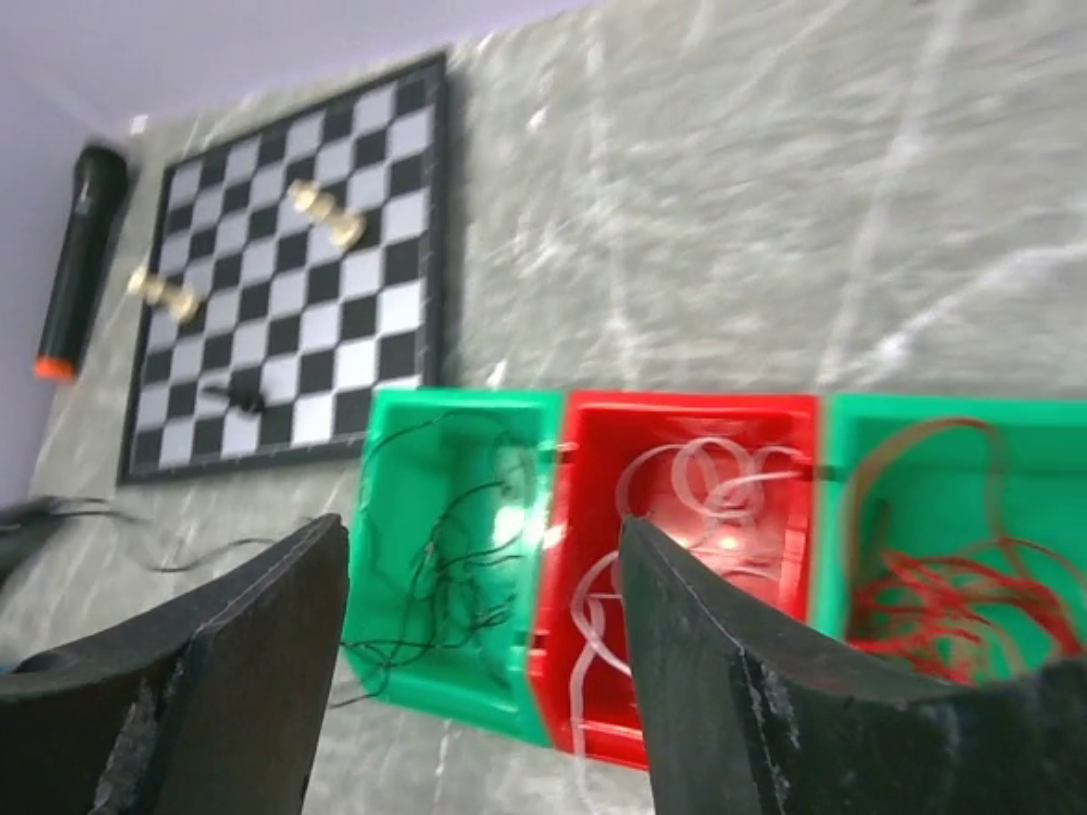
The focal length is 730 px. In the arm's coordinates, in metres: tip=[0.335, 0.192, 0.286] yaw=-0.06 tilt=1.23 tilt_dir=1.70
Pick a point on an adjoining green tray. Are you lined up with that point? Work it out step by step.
Adjoining green tray: pixel (439, 445)
Where the gripper would land if lowered straight down: (752, 615)
Offset right in the picture ≈ -0.175 m
Offset up in the picture ≈ 0.109 m
Picture right, in the arm's axes = (cos(yaw), sin(yaw)) = (cos(-0.06), sin(-0.06)) = (0.998, -0.060)
Picture up, in the arm's axes = (-sin(yaw), cos(yaw)) = (0.060, 0.998)
Move = offset right * picture right + offset up * picture up = -0.175 * (0.998, -0.060) + 0.109 * (0.060, 0.998) = (-0.168, 0.119) m
New position = tip + move = (0.335, 0.192) + (-0.168, 0.119) = (0.167, 0.311) m
Length of the move = sqrt((-0.168)^2 + 0.119^2) = 0.206 m
Lined up (within 0.02 m)? 0.206 >= 0.02, so no
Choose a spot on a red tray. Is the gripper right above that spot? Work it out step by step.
Red tray: pixel (612, 426)
Where the gripper would land if lowered straight down: (752, 615)
Offset right in the picture ≈ -0.049 m
Offset up in the picture ≈ 0.091 m
Picture right, in the arm's axes = (cos(yaw), sin(yaw)) = (cos(-0.06), sin(-0.06)) = (0.998, -0.060)
Picture up, in the arm's axes = (-sin(yaw), cos(yaw)) = (0.060, 0.998)
Move = offset right * picture right + offset up * picture up = -0.049 * (0.998, -0.060) + 0.091 * (0.060, 0.998) = (-0.043, 0.094) m
New position = tip + move = (0.335, 0.192) + (-0.043, 0.094) = (0.292, 0.286) m
Length of the move = sqrt((-0.043)^2 + 0.094^2) = 0.103 m
Lined up (within 0.02 m)? 0.103 >= 0.02, so no
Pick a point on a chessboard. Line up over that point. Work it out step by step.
Chessboard: pixel (306, 323)
Where the gripper would land if lowered straight down: (752, 615)
Offset right in the picture ≈ -0.297 m
Offset up in the picture ≈ 0.221 m
Picture right, in the arm's axes = (cos(yaw), sin(yaw)) = (cos(-0.06), sin(-0.06)) = (0.998, -0.060)
Picture up, in the arm's axes = (-sin(yaw), cos(yaw)) = (0.060, 0.998)
Move = offset right * picture right + offset up * picture up = -0.297 * (0.998, -0.060) + 0.221 * (0.060, 0.998) = (-0.283, 0.238) m
New position = tip + move = (0.335, 0.192) + (-0.283, 0.238) = (0.052, 0.430) m
Length of the move = sqrt((-0.283)^2 + 0.238^2) = 0.370 m
Lined up to begin with (within 0.02 m)? 0.370 >= 0.02, so no
